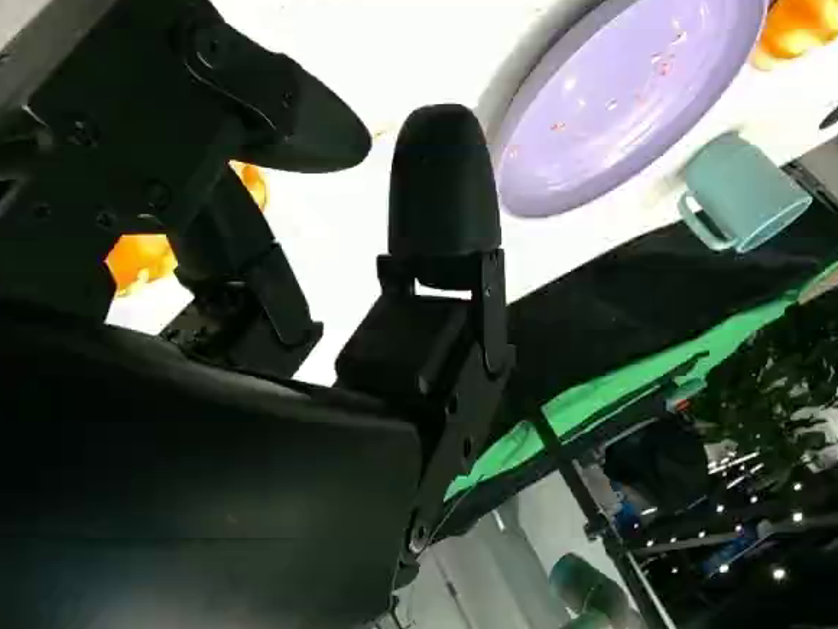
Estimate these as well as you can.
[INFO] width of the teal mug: 4.5 in
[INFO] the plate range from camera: 14.5 in
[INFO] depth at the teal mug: 20.2 in
